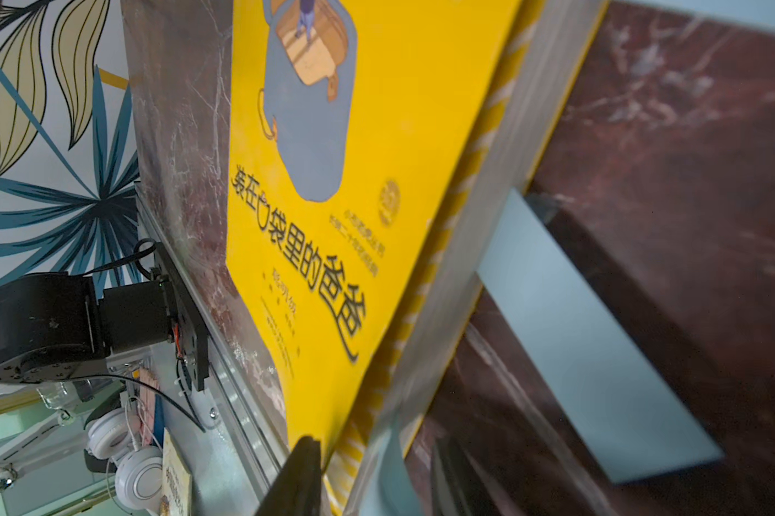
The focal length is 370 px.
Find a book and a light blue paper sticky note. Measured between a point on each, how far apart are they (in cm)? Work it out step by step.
Book: pixel (175, 506), depth ≈ 55.1 cm
Light blue paper sticky note: pixel (638, 429), depth ≈ 6.3 cm
Gap in the image plane ≈ 47.7 cm
Depth gap = 55.1 - 6.3 = 48.8 cm
Total distance = √(gap in the image plane² + depth gap²) = √(47.7² + 48.8²) = 68.2 cm
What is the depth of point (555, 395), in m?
0.081
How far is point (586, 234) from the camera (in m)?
0.071
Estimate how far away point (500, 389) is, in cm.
9.2
